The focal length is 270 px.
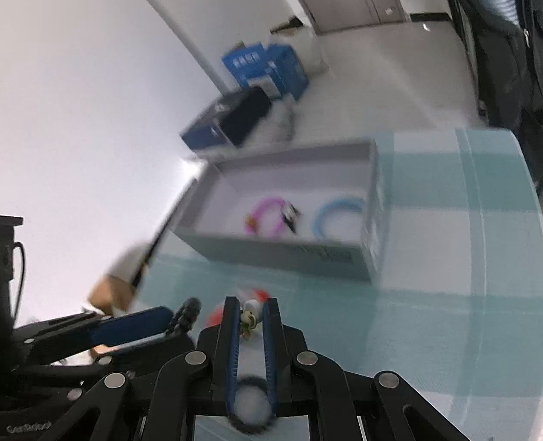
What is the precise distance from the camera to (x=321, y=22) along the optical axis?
1.857m

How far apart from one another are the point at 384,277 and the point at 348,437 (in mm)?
167

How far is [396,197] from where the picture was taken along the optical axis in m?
0.226

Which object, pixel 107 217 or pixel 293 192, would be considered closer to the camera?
pixel 293 192

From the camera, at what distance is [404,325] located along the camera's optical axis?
0.533 ft

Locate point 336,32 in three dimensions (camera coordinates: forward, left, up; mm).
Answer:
(1831, -588, 1626)

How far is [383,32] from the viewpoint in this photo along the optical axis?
1494mm

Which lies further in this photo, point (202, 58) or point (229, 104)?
point (202, 58)

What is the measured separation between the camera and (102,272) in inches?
33.59

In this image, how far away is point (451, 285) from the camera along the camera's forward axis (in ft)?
0.523

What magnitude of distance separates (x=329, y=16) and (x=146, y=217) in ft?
7.225

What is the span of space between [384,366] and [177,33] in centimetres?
142.5

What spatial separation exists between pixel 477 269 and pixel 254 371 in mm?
196

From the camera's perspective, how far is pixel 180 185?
111.7 cm

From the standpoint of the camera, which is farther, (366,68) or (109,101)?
(366,68)

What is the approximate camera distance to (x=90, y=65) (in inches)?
27.74

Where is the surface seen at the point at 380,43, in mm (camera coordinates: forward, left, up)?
(1389, -750, 1195)
